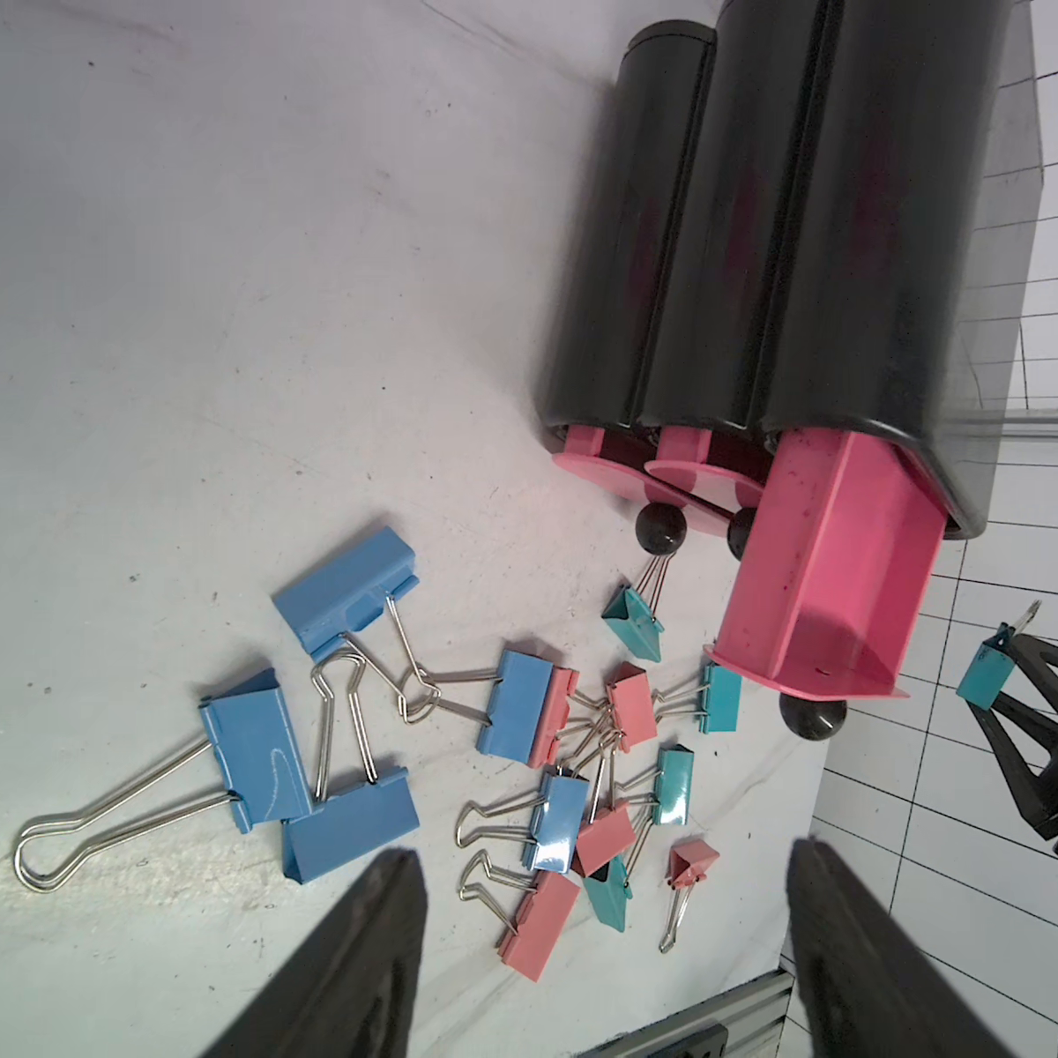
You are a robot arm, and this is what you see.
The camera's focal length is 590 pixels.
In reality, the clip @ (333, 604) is 0.030 meters wide.
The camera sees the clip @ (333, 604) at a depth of 0.226 meters.
